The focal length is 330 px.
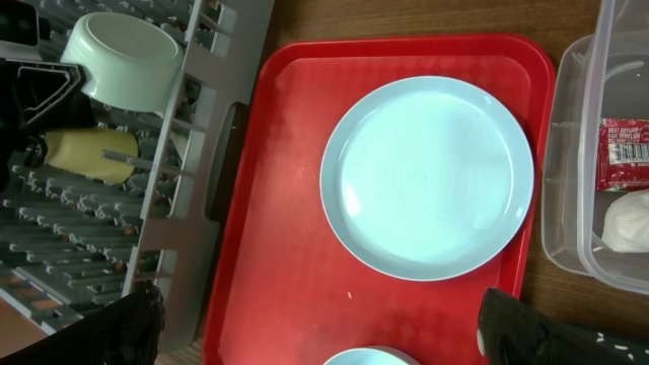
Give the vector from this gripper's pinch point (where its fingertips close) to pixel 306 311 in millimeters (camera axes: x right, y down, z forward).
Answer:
(-15, 101, 247)

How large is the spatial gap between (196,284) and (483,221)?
0.32 meters

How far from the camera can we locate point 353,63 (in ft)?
1.17

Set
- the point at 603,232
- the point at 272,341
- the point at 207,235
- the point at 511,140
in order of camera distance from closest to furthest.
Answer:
1. the point at 603,232
2. the point at 511,140
3. the point at 272,341
4. the point at 207,235

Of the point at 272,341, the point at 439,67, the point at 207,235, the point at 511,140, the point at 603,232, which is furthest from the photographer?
the point at 207,235

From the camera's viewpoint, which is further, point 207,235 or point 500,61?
point 207,235

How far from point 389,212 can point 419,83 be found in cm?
12.5

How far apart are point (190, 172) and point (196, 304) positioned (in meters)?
0.16

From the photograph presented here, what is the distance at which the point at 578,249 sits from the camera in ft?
0.58

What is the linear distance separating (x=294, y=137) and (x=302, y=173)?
1.75 inches

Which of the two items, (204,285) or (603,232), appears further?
(204,285)

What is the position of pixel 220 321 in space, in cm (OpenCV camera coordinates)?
(-11.8, 16.5, 38.4)

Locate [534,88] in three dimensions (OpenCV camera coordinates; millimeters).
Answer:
(183, -79, 280)

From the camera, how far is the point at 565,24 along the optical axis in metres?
0.28

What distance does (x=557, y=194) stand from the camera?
0.26m

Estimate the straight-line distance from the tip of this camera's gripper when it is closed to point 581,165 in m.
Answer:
0.17

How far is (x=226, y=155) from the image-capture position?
0.40 meters

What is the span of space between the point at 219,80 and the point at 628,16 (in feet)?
1.22

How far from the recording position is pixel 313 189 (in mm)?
358

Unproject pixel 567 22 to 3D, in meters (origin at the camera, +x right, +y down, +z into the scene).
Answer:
(0.210, -0.135, 0.278)

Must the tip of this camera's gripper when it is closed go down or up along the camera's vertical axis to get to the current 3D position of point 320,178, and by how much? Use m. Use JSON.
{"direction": "up", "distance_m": 0.037}

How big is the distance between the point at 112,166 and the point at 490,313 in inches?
18.15

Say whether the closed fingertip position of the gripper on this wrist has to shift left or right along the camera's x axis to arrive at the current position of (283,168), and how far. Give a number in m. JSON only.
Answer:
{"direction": "left", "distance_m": 0.043}

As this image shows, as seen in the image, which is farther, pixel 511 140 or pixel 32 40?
pixel 32 40

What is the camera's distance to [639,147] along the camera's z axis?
0.23 metres

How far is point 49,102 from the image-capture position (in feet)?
0.98

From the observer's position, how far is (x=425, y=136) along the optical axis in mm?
311
